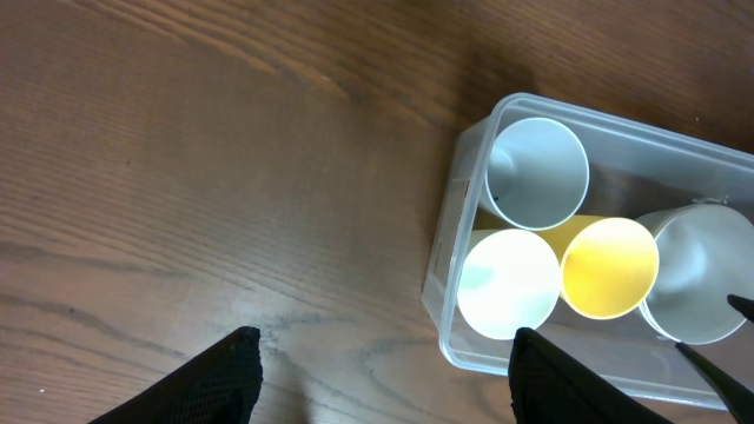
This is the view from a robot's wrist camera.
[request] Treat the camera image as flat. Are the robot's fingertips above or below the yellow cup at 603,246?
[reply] below
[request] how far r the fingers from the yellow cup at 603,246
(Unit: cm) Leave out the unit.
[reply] 25.2
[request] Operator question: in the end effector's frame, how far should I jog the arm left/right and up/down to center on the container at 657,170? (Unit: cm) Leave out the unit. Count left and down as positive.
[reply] -24.8, 4.4
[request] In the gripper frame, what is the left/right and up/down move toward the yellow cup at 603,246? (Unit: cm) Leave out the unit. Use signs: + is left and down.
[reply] -16.6, 7.6
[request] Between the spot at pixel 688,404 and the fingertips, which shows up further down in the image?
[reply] the spot at pixel 688,404
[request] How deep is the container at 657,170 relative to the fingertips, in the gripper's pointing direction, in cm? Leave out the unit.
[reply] 25.3
